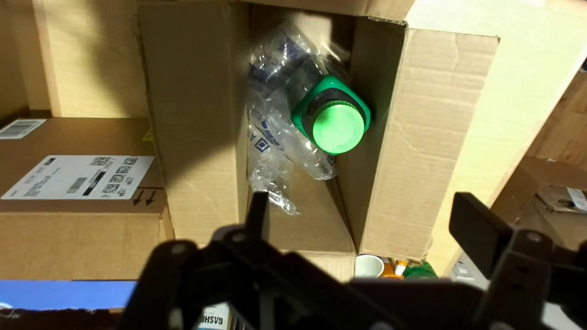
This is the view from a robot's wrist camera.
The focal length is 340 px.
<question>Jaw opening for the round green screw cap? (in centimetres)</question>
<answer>Close to 5.6 centimeters.</answer>
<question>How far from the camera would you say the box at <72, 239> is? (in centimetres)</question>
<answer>Roughly 36.8 centimeters.</answer>
